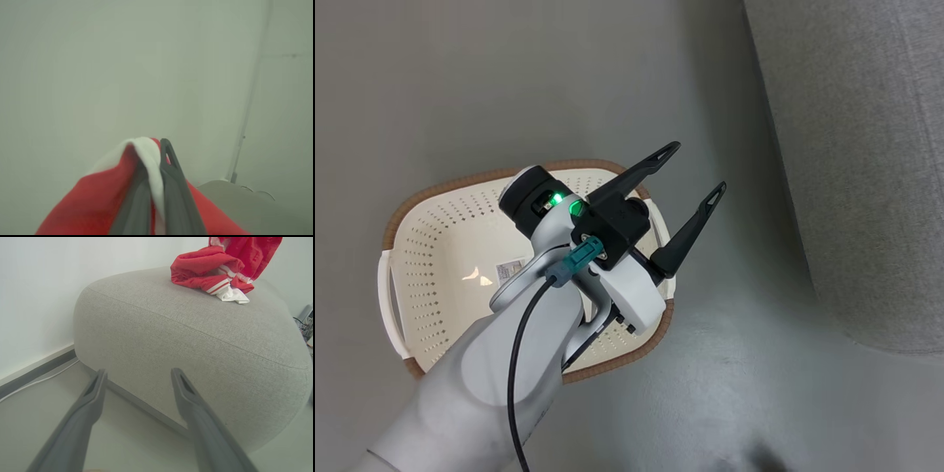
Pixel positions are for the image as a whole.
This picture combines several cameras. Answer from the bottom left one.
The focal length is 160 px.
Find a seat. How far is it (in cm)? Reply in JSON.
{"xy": [194, 344], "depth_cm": 28.8}
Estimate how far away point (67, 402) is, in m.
0.51
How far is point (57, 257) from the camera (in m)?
0.44
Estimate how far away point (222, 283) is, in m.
0.33
